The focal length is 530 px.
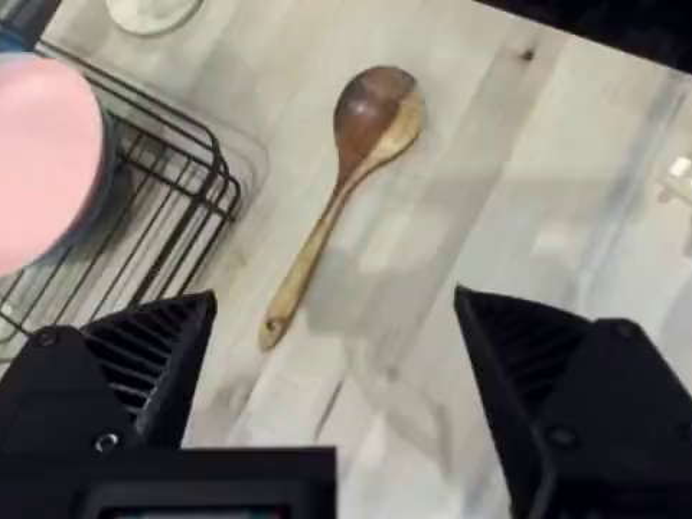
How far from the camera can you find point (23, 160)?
0.421 meters

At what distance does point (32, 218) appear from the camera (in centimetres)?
40.9

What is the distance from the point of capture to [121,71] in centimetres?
48.0

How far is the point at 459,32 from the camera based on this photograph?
0.427m

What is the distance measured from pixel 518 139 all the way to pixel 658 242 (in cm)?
12.1

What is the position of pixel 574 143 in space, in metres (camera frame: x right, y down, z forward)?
(0.169, -0.086, 0.395)

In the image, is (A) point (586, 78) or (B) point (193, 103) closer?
(A) point (586, 78)

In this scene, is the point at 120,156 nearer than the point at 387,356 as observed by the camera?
No

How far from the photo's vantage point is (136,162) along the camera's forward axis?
1.494 feet

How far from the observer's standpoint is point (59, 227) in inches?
15.76

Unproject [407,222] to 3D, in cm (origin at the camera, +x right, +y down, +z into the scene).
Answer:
(4.7, -2.8, 40.6)

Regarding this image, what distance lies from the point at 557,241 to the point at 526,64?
0.142 metres

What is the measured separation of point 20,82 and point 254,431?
337mm

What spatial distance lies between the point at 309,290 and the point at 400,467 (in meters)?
0.144

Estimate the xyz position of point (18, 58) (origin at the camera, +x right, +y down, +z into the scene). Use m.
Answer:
(-0.263, -0.162, 0.412)

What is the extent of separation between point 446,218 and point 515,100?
10.7 cm

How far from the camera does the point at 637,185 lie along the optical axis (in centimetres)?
38.1

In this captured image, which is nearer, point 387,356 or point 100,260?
point 387,356

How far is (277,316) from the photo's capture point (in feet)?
1.319

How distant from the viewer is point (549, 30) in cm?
41.4

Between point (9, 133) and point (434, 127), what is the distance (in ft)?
1.145
